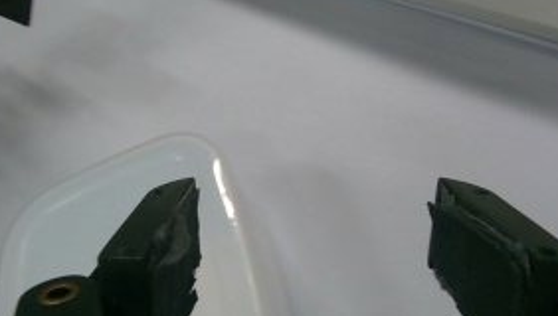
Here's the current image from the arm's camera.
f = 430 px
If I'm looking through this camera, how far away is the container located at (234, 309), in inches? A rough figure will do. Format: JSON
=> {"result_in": 6}
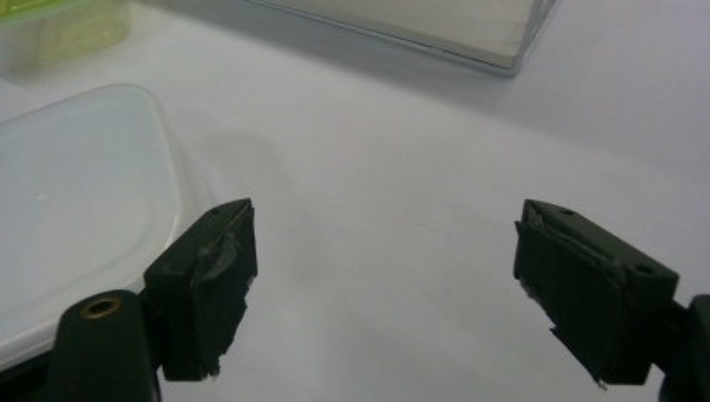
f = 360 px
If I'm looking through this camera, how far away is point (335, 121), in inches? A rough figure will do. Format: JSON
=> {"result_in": 10}
